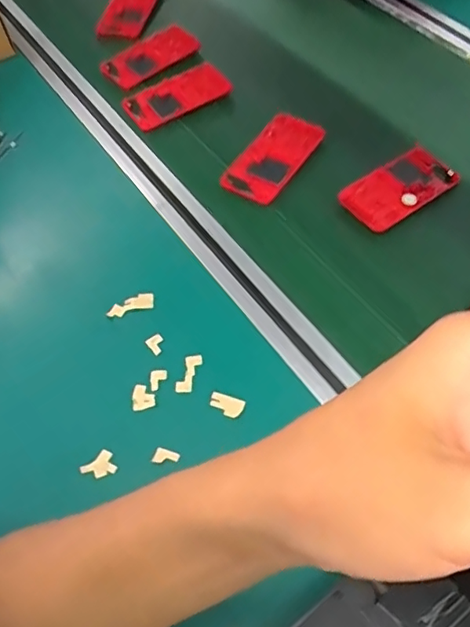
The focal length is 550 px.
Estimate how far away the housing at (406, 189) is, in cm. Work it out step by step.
Edge pixels: (353, 215), (439, 160)
Actual span: about 10.3 cm
Span in pixels = sqrt((439 - 353)^2 + (215 - 160)^2) = 102 px
Depth = focal length * actual span / span in pixels = 550 * 10.3 / 102 = 55.5 cm
